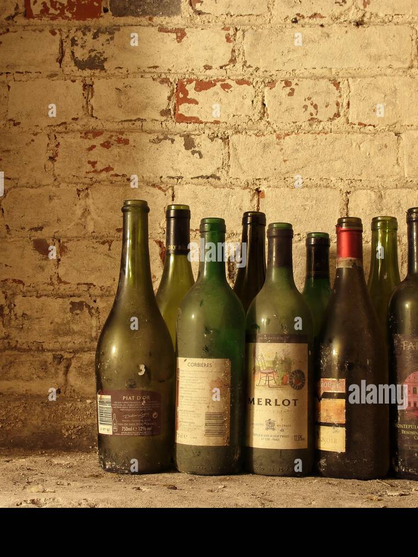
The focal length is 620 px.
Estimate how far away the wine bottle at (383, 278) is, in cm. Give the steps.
Edge pixels: (384, 216), (384, 327)
Actual size ~ 21.8 cm
Size in pixels = 327 - 216 = 111 px
Distance from the camera = focal length * actual size / size in pixels = 620 * 21.8 / 111 = 121.8 cm
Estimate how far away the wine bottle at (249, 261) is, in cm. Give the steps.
Edge pixels: (258, 211), (245, 311)
Actual size ~ 20.1 cm
Size in pixels = sqrt((258 - 245)**2 + (311 - 211)**2) = 101 px
Distance from the camera = focal length * actual size / size in pixels = 620 * 20.1 / 101 = 123.4 cm
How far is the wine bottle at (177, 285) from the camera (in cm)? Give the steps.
Edge pixels: (189, 209), (173, 348)
Actual size ~ 27.3 cm
Size in pixels = sqrt((189 - 173)**2 + (348 - 209)**2) = 140 px
Distance from the camera = focal length * actual size / size in pixels = 620 * 27.3 / 140 = 120.9 cm
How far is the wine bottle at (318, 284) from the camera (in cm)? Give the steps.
Edge pixels: (321, 231), (315, 336)
Actual size ~ 19.9 cm
Size in pixels = sqrt((321 - 315)**2 + (336 - 231)**2) = 105 px
Distance from the camera = focal length * actual size / size in pixels = 620 * 19.9 / 105 = 117.5 cm
